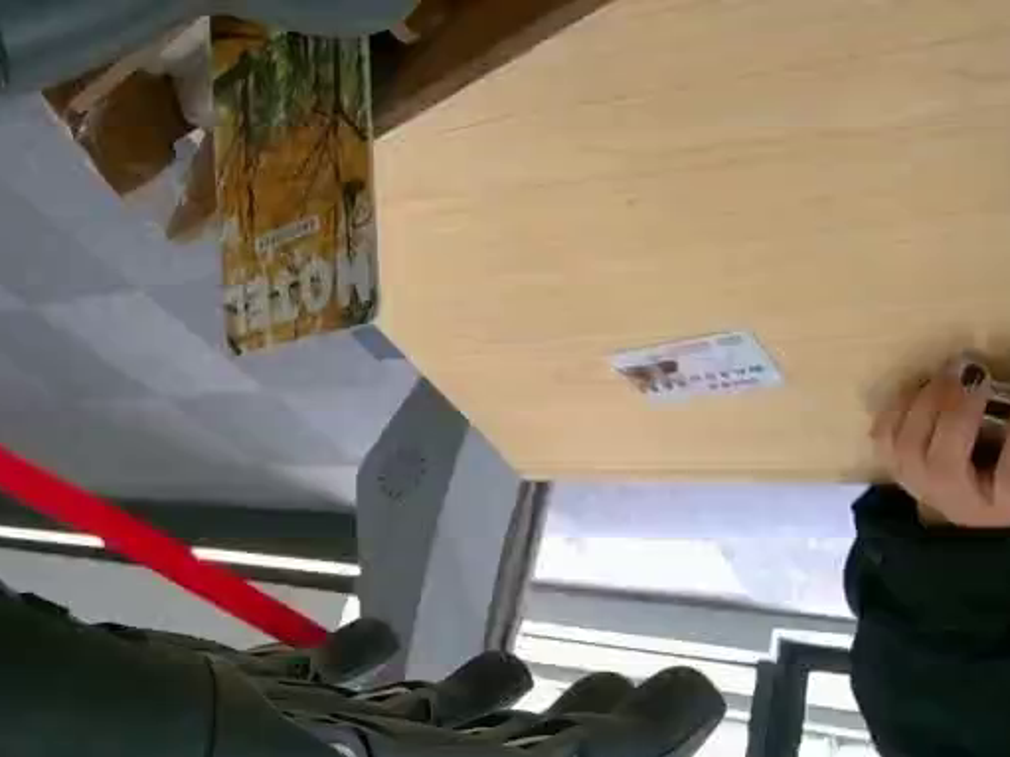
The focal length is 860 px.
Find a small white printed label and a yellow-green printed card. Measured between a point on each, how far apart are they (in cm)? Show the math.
Small white printed label: at (698, 364), depth ≈ 46.5 cm
Yellow-green printed card: at (297, 188), depth ≈ 17.3 cm
Offset across the image ≈ 15.4 cm
Depth offset = 46.5 − 17.3 = 29.2 cm
Total distance = √(offset across the image² + depth offset²) = √(15.4² + 29.2²) = 33.0 cm
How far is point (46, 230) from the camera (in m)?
2.072
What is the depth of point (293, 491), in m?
3.505
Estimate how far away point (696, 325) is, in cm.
43.3
